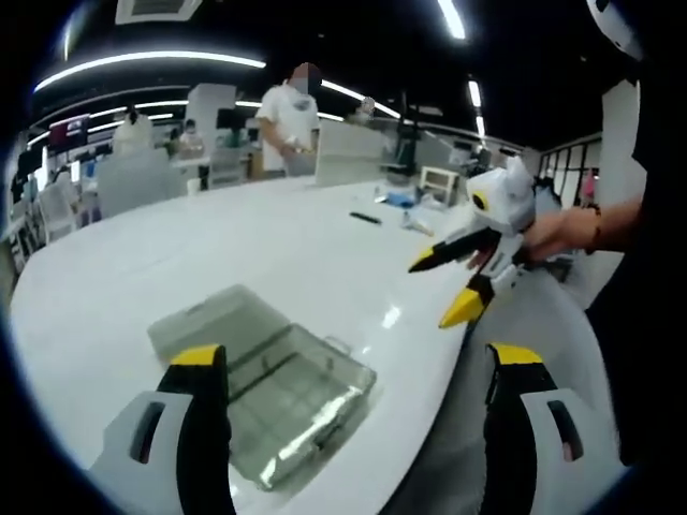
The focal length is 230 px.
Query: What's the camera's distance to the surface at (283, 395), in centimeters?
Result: 20.6 centimetres.
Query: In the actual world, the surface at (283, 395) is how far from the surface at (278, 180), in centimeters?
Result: 127.1 centimetres.
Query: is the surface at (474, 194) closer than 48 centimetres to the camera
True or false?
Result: True.
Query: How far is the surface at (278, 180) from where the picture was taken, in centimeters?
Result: 127.7 centimetres.
